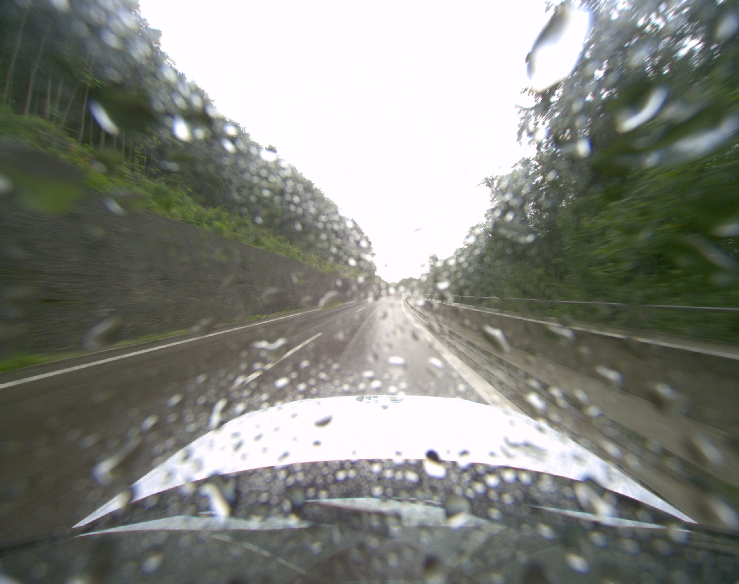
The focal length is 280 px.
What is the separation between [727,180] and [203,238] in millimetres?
18764

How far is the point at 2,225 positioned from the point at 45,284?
155cm

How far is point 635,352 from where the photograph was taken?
343 cm

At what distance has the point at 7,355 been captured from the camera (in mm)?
5885

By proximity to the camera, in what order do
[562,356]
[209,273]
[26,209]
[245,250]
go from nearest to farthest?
[562,356] < [26,209] < [209,273] < [245,250]

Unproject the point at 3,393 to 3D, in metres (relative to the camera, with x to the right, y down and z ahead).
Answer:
(-7.15, 1.95, 5.32)

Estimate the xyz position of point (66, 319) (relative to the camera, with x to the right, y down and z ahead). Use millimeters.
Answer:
(-7898, 732, 7094)

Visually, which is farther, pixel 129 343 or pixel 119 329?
pixel 119 329

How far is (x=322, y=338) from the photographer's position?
931cm

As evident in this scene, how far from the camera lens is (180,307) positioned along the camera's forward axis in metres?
11.2

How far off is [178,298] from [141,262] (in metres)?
1.84

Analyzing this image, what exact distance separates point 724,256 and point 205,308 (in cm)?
1675

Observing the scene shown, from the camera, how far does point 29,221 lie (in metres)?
7.17

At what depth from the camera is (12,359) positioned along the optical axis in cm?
553

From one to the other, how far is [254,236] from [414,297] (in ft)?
70.5

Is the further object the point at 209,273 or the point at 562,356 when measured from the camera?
the point at 209,273

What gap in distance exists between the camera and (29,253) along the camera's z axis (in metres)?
6.91

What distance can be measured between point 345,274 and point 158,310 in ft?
187

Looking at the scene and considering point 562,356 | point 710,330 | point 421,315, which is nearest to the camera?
point 562,356

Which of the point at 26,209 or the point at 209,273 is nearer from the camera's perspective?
the point at 26,209

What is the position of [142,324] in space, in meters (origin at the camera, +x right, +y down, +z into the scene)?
(-7.74, 1.12, 9.22)

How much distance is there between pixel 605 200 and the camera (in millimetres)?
6935

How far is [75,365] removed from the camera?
20.0 ft
